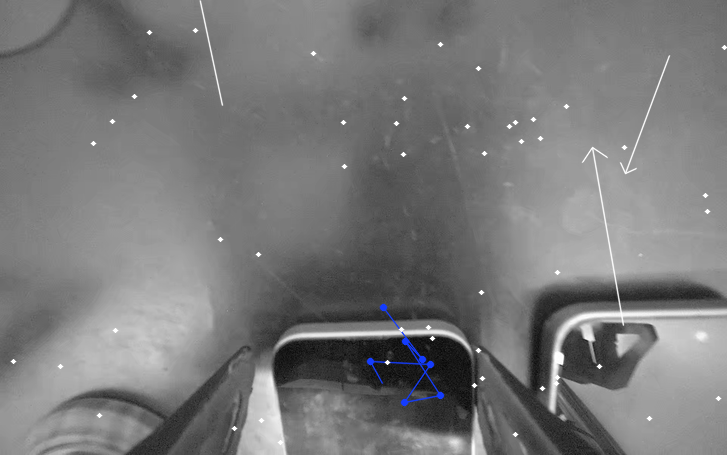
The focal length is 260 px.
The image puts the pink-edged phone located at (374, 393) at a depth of 93 mm.
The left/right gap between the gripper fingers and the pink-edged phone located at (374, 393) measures 6 mm to the right.
